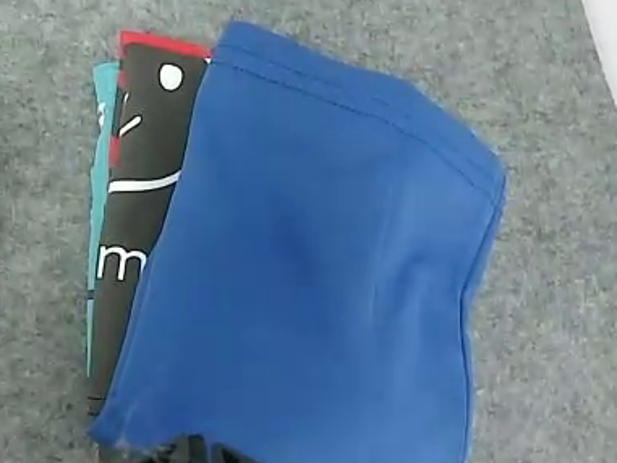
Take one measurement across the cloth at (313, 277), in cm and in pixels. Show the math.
Actual size ≈ 12.9 cm
Edge pixels: (164, 230), (463, 325)
Apparent size = sqrt((463 - 164)^2 + (325 - 230)^2) = 314 px
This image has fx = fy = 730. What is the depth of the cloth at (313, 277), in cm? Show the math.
Depth = focal length * actual size / apparent size = 730 * 12.9 / 314 = 30.0 cm
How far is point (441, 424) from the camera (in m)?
0.286
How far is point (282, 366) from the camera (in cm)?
27.4
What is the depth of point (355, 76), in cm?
28.6
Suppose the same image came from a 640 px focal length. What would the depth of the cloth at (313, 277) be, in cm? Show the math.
Depth = focal length * actual size / apparent size = 640 * 12.9 / 314 = 26.3 cm
